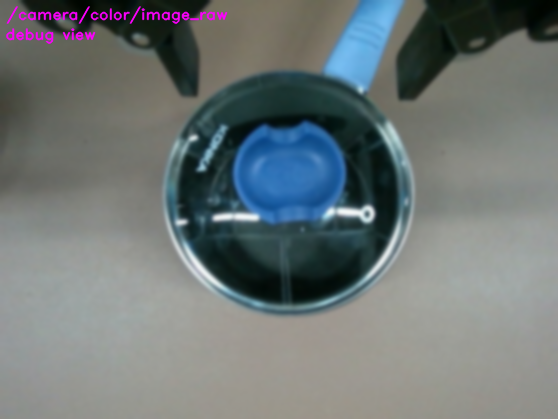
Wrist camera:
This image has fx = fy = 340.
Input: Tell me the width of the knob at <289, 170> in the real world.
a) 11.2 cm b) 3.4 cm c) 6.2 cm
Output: c
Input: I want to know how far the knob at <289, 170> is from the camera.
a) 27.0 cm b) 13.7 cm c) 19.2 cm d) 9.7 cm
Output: c
